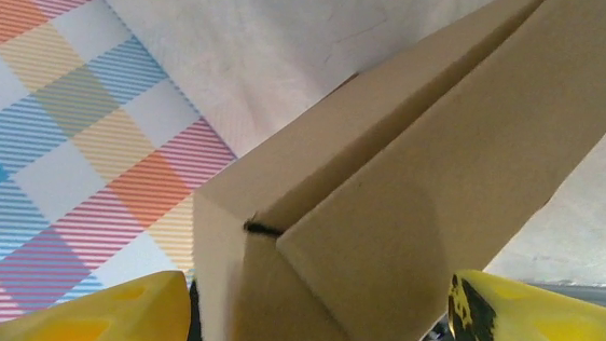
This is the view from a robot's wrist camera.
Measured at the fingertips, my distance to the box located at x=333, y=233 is 1.4 cm.
